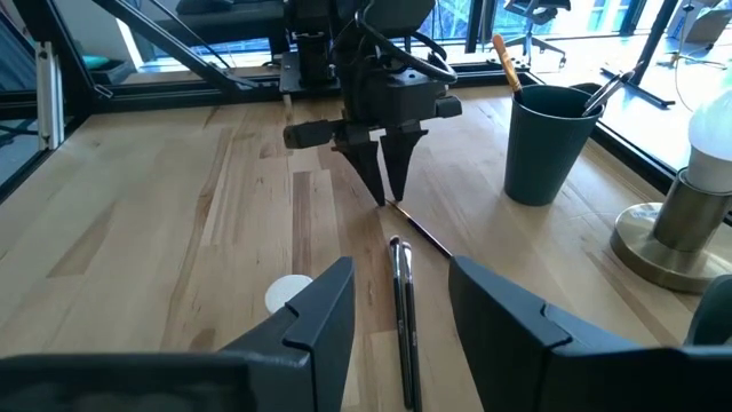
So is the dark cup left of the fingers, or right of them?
right

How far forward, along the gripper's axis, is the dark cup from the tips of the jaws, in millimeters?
238

